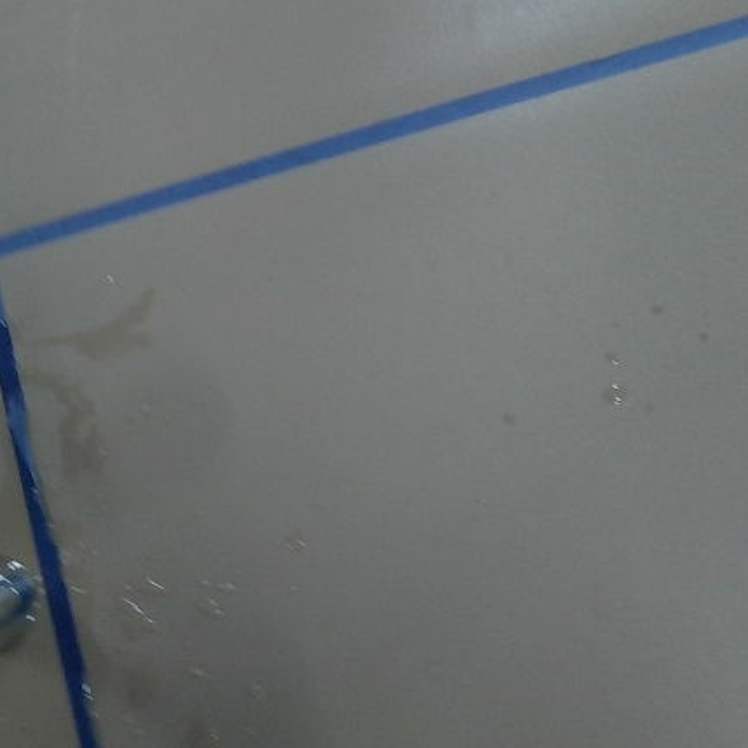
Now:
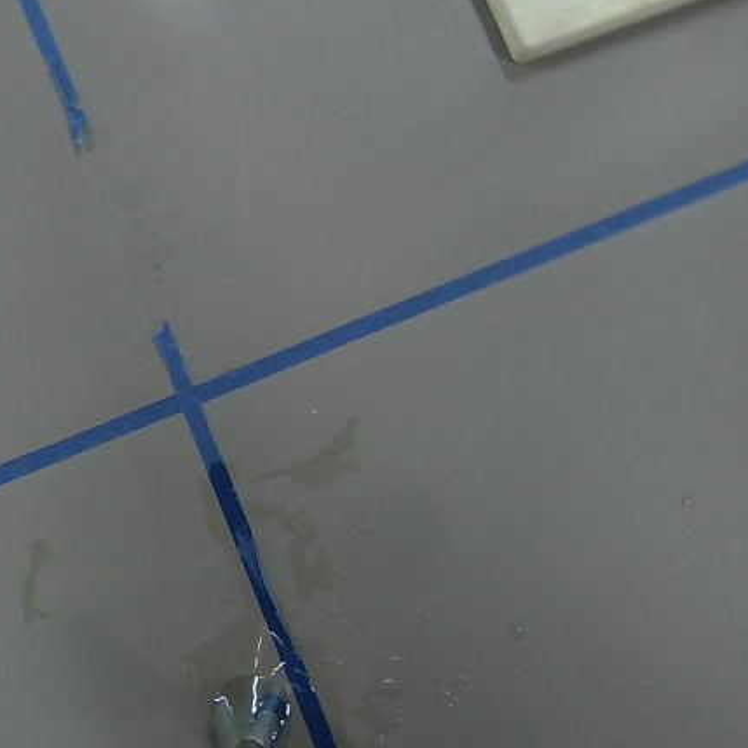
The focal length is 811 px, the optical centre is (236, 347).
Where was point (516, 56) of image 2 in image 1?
out of view
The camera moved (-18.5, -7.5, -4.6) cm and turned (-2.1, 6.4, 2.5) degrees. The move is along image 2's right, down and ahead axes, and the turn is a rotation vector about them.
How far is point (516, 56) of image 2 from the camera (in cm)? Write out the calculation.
Same point in image 1: out of view, so can't triangulate
Depth by eye ≈ 44.1 cm
